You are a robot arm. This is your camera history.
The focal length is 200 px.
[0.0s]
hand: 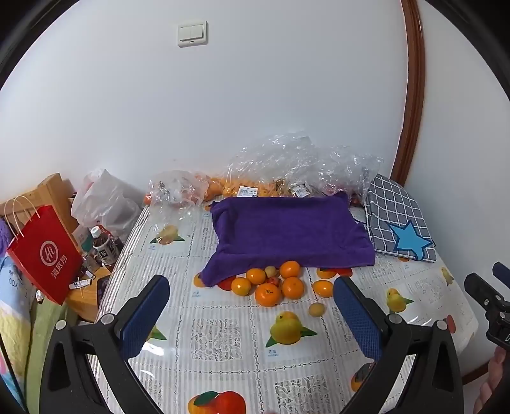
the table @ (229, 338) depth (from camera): 10.6 in
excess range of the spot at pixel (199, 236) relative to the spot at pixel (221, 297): 4.8 in
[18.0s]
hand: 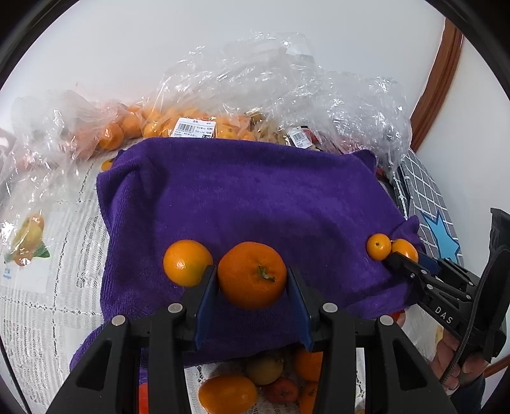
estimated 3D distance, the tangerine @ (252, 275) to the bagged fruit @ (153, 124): 10.0 in
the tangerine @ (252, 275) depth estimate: 3.9 in
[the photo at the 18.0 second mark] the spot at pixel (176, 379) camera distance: 1.6 in
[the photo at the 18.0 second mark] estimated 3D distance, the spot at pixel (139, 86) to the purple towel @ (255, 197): 11.1 in
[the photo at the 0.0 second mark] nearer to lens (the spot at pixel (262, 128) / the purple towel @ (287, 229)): the purple towel @ (287, 229)
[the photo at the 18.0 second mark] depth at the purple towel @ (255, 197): 8.3 in
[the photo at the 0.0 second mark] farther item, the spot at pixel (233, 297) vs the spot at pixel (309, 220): the spot at pixel (309, 220)
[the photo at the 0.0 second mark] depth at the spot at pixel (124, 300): 11.8 in
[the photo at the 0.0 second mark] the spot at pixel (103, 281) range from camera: 19.6 in
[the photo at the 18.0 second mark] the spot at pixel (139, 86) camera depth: 9.2 in
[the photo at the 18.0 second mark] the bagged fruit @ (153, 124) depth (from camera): 9.1 in
